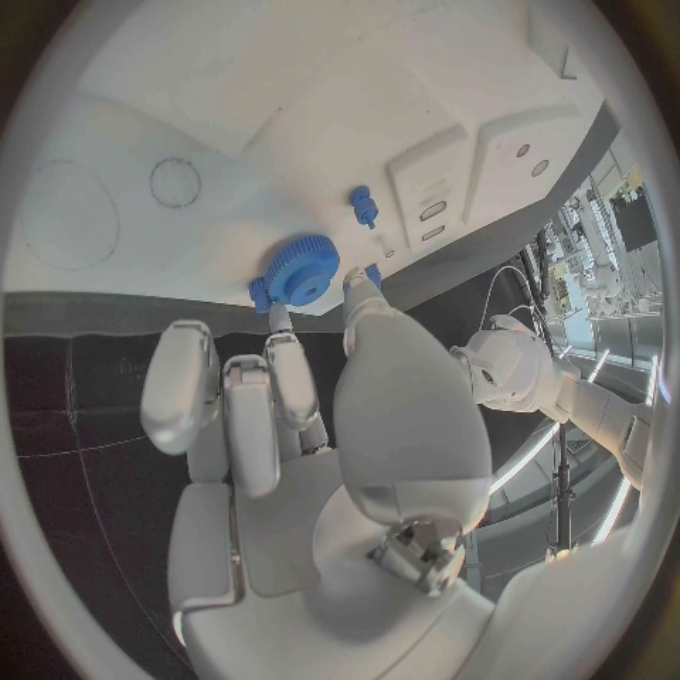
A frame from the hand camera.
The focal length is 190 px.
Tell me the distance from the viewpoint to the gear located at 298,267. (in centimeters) The depth is 13.1 cm.
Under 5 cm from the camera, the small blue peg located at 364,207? No
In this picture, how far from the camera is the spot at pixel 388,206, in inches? Depth: 4.9 in.
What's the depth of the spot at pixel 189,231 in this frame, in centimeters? 8.0 cm or so.
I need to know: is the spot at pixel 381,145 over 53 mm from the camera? Yes
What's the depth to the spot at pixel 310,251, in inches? Roughly 4.9 in from the viewpoint.
